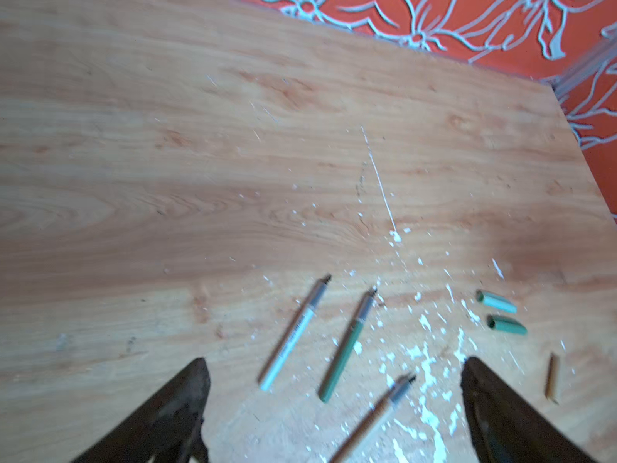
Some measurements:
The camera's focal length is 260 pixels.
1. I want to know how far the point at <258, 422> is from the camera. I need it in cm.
25.0 cm
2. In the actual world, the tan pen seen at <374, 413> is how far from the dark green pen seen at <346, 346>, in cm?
6.9 cm
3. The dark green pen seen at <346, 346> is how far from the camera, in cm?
27.9 cm
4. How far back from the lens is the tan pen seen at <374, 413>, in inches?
10.7 in
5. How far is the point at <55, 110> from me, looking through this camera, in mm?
296 mm
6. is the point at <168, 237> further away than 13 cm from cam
yes
